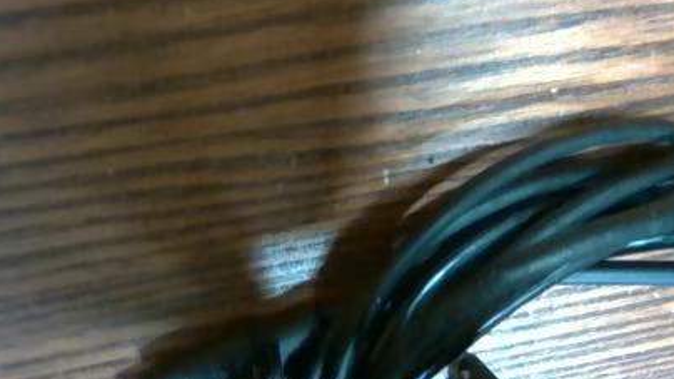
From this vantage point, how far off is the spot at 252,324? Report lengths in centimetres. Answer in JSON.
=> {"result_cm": 10.0}
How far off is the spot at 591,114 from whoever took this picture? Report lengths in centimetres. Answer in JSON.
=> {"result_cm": 8.7}
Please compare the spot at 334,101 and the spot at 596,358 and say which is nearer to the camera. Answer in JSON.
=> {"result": "spot at 334,101"}
